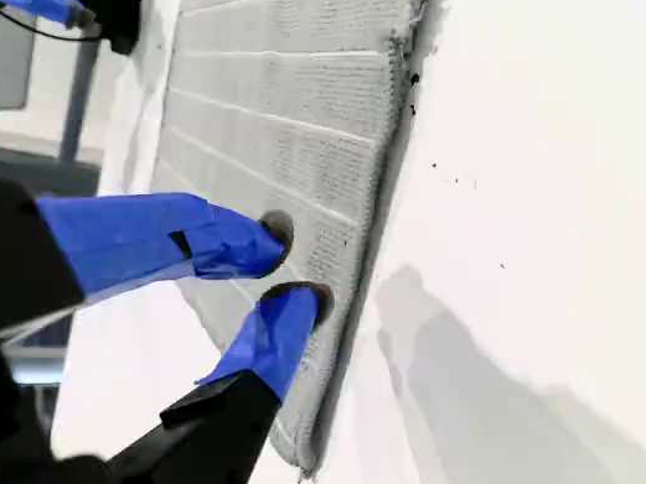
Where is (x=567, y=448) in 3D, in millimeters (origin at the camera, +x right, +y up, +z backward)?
(45, -38, -101)

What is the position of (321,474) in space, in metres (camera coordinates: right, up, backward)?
(0.000, -0.071, -0.172)

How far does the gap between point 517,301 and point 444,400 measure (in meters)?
0.031

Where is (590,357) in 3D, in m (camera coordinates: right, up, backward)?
(0.048, -0.021, -0.098)

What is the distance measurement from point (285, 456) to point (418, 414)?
0.233 feet

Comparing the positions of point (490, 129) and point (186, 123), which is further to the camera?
point (186, 123)

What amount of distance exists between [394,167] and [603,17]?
67 mm

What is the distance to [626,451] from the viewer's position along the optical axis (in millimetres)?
91

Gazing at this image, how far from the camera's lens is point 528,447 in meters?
0.108

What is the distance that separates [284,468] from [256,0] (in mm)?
209

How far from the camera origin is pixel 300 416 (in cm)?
18.2

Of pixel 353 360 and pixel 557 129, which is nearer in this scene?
pixel 557 129

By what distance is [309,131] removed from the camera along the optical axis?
0.199m

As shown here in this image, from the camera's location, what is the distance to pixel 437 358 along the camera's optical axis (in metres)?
0.134

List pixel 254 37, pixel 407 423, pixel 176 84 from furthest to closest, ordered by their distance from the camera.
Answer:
pixel 176 84 > pixel 254 37 > pixel 407 423

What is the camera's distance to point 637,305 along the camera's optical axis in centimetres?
9.2

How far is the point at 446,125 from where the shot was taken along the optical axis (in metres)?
0.140

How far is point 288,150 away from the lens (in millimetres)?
214

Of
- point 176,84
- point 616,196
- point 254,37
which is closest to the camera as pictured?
point 616,196

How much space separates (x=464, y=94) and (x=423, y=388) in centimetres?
7.3

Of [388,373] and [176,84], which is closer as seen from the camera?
[388,373]

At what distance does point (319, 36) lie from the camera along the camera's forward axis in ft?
0.663

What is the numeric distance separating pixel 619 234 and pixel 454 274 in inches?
1.65
